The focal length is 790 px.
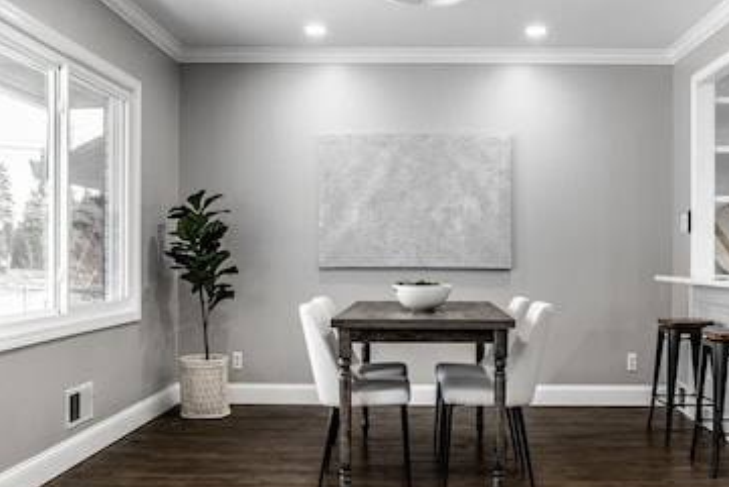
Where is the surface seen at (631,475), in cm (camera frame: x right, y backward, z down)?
(133, -389, 116)

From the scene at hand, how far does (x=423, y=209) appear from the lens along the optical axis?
18.9ft

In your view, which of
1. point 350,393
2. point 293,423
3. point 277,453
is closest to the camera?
point 350,393

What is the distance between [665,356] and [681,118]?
5.66 ft

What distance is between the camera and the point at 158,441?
4.74 metres

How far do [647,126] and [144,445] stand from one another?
4.03 meters

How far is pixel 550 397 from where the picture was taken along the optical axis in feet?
18.7

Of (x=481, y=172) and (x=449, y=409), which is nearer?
(x=449, y=409)

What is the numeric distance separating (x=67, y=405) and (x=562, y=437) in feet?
9.14

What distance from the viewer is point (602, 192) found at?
18.7 ft

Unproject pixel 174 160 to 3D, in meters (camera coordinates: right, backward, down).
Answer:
(-1.38, -5.86, -0.60)

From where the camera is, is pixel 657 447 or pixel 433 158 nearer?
pixel 657 447

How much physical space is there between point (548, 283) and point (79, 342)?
319cm

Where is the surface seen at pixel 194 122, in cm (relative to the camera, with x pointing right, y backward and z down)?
(-125, -593, -90)

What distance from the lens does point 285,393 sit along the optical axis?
19.2 ft

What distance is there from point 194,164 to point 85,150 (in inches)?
52.8

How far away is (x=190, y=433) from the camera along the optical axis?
16.2ft

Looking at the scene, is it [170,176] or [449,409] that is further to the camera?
[170,176]

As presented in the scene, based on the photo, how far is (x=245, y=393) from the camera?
5.88 m

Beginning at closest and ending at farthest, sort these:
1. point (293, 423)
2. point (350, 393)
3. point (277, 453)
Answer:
1. point (350, 393)
2. point (277, 453)
3. point (293, 423)

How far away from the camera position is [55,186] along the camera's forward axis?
13.9ft

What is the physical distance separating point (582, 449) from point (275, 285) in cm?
251

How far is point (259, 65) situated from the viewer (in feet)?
19.4
